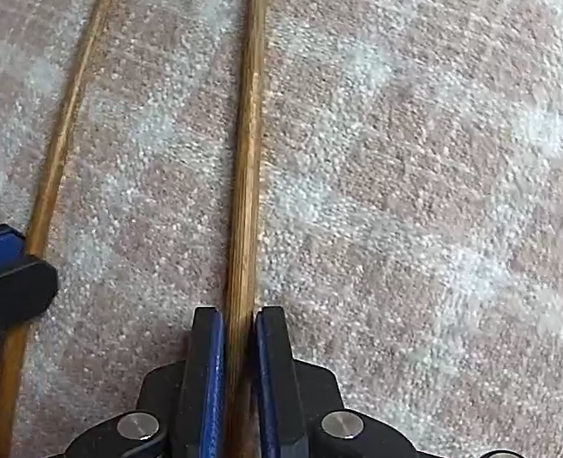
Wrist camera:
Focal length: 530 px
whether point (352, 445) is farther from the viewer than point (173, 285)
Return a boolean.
False
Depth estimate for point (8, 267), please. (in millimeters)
130 millimetres
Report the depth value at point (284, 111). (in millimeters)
130 millimetres
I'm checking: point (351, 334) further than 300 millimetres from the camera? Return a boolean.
False
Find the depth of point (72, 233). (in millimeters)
141 millimetres
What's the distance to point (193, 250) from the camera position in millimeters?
132 millimetres
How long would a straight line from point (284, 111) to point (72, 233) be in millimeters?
68 millimetres
